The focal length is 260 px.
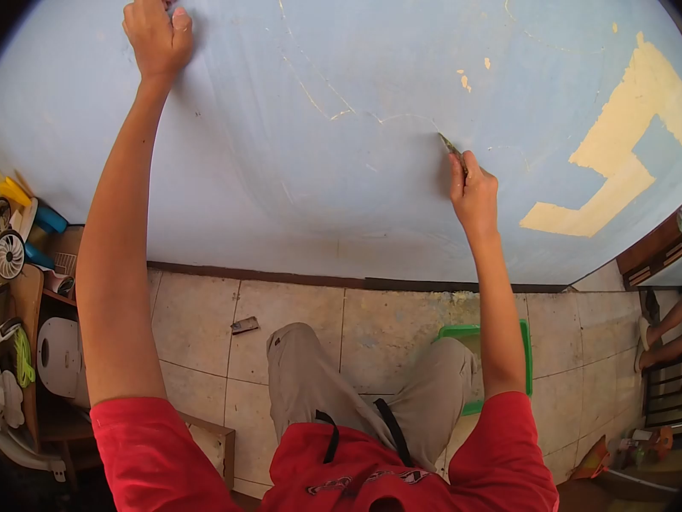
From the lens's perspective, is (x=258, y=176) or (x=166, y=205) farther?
(x=166, y=205)

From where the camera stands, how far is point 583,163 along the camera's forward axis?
29.7cm

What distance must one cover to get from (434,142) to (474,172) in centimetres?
8.2

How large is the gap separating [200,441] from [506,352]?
99.8 centimetres

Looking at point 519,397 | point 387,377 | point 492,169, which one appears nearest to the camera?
point 519,397

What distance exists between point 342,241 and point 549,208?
1.653 feet

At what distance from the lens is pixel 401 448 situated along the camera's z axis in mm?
442

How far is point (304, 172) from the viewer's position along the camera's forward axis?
430 millimetres

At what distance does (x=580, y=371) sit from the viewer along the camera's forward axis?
0.787 metres

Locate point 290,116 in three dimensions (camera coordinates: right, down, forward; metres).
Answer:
(-0.071, -0.194, 0.323)

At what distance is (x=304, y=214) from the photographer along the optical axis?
557mm

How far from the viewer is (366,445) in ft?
1.454

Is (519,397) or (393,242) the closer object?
(519,397)

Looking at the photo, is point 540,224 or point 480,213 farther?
point 540,224

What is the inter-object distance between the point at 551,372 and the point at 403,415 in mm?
875

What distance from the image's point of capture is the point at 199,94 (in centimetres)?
28.0

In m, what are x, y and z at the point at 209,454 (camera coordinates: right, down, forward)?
(-0.487, 0.718, 0.655)

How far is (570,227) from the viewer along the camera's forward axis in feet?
1.575

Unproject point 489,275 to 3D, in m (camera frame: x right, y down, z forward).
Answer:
(0.219, 0.028, 0.344)

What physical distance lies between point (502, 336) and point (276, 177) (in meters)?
0.456

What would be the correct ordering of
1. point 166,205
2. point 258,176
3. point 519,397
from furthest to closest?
1. point 166,205
2. point 258,176
3. point 519,397

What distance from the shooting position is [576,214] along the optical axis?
0.426m

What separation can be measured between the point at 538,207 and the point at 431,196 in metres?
0.254
